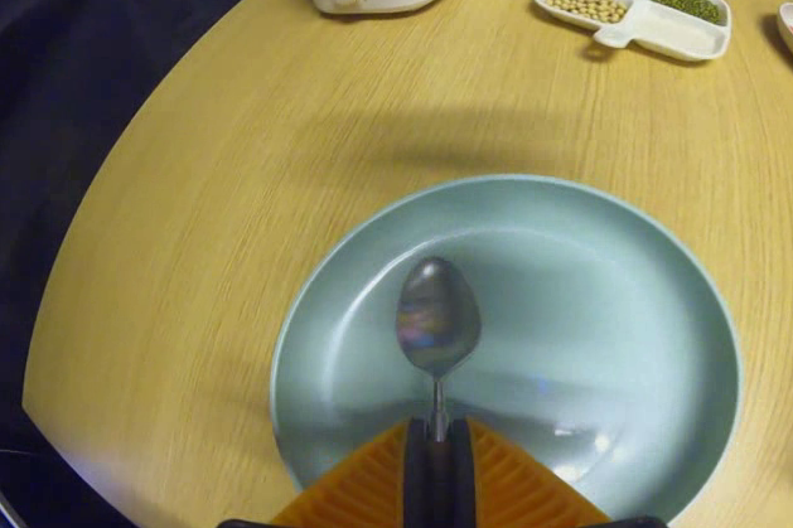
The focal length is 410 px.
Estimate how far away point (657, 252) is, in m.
0.17
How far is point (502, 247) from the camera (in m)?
0.20
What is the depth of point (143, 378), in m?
0.22
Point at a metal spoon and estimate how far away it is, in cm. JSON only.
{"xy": [436, 315], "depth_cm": 17.6}
